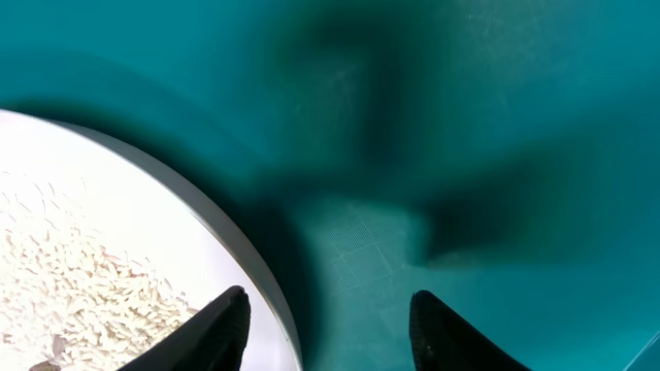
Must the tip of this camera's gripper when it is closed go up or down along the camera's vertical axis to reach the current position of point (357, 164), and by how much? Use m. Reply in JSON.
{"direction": "up", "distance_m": 0.040}

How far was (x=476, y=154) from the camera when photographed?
0.309 feet

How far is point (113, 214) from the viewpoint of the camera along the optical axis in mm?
116

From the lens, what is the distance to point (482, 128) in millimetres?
92

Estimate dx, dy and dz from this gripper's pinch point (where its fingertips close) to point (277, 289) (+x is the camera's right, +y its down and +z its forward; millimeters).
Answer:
(-18, 3, 24)

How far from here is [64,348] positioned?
0.139 meters

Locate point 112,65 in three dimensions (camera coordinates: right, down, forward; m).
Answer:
(-0.070, -0.039, 0.106)

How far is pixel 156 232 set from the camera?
0.381 ft

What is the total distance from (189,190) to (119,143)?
1.12 inches

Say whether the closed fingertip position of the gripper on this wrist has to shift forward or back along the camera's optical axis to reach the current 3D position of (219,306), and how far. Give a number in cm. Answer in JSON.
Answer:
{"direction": "back", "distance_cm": 1.7}

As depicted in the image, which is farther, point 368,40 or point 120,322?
point 120,322

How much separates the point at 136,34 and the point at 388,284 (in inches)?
4.45

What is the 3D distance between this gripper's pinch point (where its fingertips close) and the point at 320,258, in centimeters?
2.2

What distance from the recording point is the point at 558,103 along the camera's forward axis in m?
0.086

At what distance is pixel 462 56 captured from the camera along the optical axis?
0.086 metres

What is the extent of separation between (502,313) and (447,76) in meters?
0.079

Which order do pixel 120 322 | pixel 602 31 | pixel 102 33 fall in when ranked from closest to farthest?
pixel 602 31 → pixel 102 33 → pixel 120 322

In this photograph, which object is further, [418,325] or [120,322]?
[120,322]

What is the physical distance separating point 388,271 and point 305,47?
0.075m

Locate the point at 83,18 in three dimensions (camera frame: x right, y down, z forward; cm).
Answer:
(-7.6, -5.2, 10.2)

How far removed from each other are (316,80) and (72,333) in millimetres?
142

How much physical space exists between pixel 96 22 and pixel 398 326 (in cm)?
14.1

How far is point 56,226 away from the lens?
0.123 metres

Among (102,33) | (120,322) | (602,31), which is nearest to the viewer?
(602,31)

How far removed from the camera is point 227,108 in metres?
0.104

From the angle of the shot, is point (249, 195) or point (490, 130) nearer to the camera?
point (490, 130)

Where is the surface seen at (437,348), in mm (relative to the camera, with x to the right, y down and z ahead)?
(23, 35, 72)
